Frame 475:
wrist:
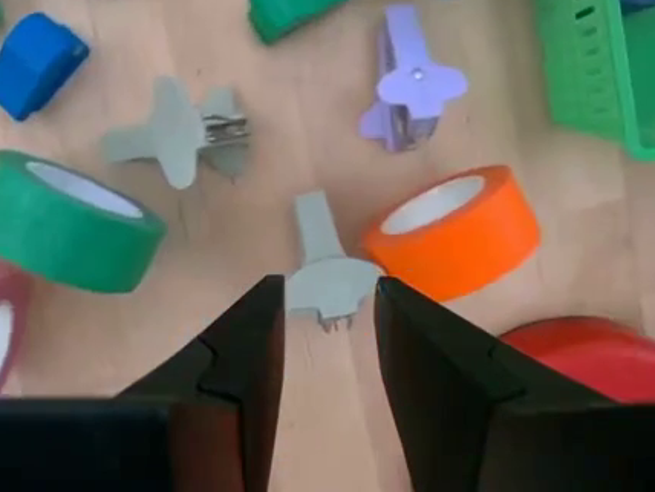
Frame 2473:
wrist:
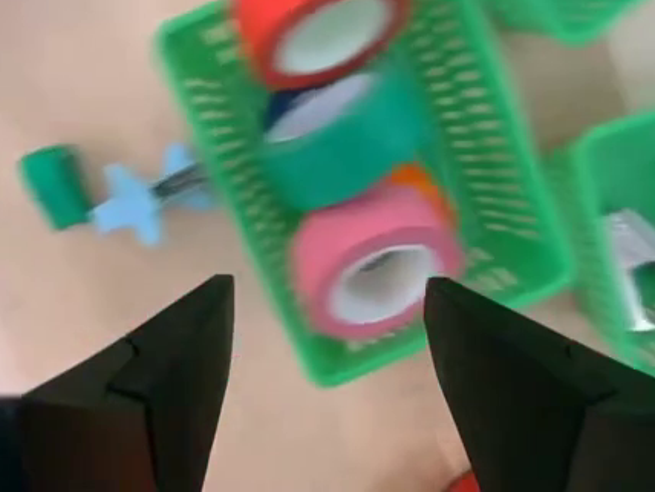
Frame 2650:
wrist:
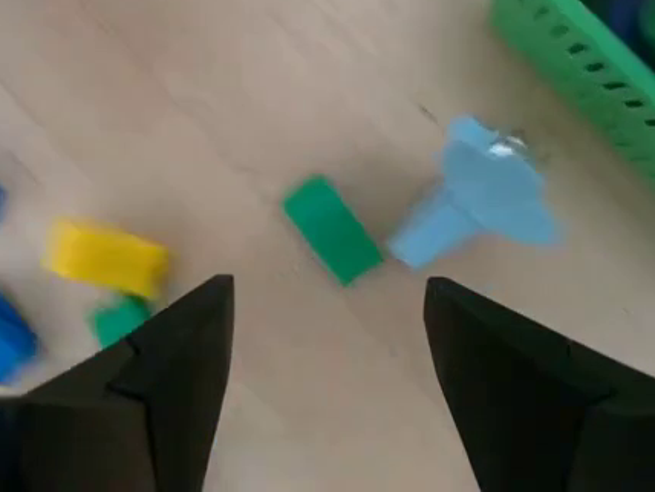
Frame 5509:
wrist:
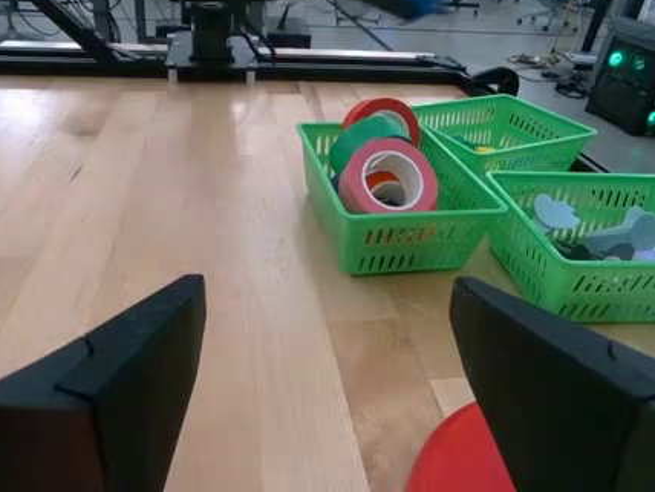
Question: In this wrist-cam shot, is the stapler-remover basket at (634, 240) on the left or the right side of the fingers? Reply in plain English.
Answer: To reach the stapler-remover basket at (634, 240), the hand has to go right.

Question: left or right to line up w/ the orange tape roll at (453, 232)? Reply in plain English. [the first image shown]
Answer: The lateral correction needed for the orange tape roll at (453, 232) is to the right.

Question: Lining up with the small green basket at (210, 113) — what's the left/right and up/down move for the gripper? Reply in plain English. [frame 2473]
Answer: The gripper is lined up with the small green basket at (210, 113) once it moves 4.0cm left and 2.6cm up.

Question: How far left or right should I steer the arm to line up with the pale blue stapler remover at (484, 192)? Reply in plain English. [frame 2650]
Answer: Centering the tool tip on the pale blue stapler remover at (484, 192) calls for a sideways translation of 4.3cm right.

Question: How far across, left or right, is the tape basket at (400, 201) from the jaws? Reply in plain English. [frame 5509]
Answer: The lateral offset of the tape basket at (400, 201) from the gripper fingertips is 6.7cm right.

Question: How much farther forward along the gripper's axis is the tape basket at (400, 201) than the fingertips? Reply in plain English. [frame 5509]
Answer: Moving straight along its axis, the tool tip reaches the level of the tape basket at (400, 201) after 23.3cm.

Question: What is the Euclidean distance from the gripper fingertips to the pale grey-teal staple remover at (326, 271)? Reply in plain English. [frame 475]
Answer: Measured at the fingertips, my distance to the pale grey-teal staple remover at (326, 271) is 7.0cm.

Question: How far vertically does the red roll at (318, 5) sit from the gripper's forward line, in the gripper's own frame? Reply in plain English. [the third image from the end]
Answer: In the end effector frame, the vertical misalignment between the approach axis and the red roll at (318, 5) is 6.3cm up.

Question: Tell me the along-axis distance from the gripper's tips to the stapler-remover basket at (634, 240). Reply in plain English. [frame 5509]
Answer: Measured along the approach axis, the fingertips are short of the stapler-remover basket at (634, 240) by 21.8cm.

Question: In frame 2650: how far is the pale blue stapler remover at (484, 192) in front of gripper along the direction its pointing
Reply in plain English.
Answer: In the gripper's forward direction, the gap from the tips to the pale blue stapler remover at (484, 192) measures 3.4cm.

